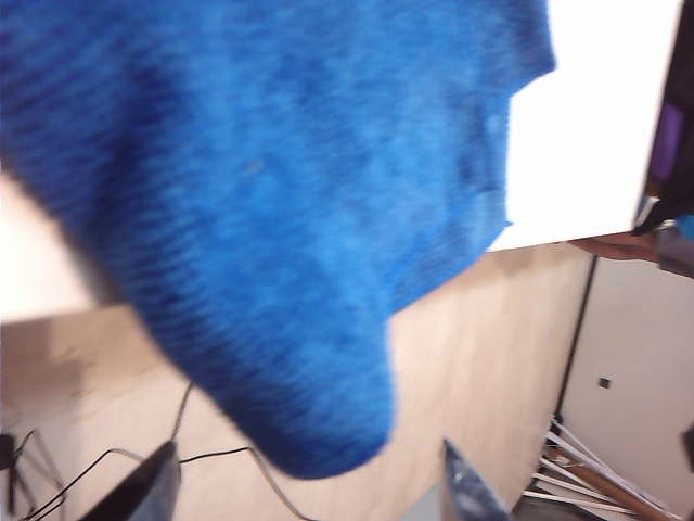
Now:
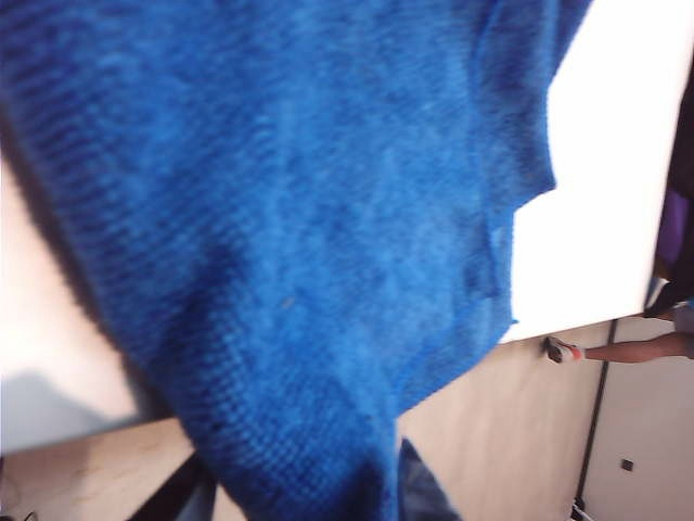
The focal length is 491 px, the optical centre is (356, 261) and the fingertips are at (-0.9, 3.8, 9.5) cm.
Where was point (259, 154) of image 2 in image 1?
out of view
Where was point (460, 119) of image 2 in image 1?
out of view
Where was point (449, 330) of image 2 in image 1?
[443, 226]
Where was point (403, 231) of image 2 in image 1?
[389, 104]
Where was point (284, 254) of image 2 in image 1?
[247, 108]
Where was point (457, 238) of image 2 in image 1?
[449, 121]
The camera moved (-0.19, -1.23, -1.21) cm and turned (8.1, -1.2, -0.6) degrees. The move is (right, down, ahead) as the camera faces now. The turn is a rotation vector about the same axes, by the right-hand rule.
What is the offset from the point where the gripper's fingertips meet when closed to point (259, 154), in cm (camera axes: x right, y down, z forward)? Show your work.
Match in image 1: out of view, so can't triangulate
Depth ≈ 8.0 cm
Right of the camera = (x - centre x) × depth / focal length = (259 - 356) × 8.0 / 491 = -1.6 cm
Down from the camera = (y - centre y) × depth / focal length = (154 - 261) × 8.0 / 491 = -1.7 cm
From the fingertips = (right, down, depth) - fingertips = (-1.6, -1.7, 8.0) - (-0.9, 3.8, 9.5) = (-0.7, -5.5, -1.5) cm
Between the fingers? no
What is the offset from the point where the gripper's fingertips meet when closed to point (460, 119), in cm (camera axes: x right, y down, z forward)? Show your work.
Match in image 1: out of view, so can't triangulate
Depth ≈ 14.6 cm
Right of the camera = (x - centre x) × depth / focal length = (460 - 356) × 14.6 / 491 = 3.1 cm
Down from the camera = (y - centre y) × depth / focal length = (119 - 261) × 14.6 / 491 = -4.2 cm
From the fingertips = (right, down, depth) - fingertips = (3.1, -4.2, 14.6) - (-0.9, 3.8, 9.5) = (4.0, -8.0, 5.1) cm
Between the fingers? no
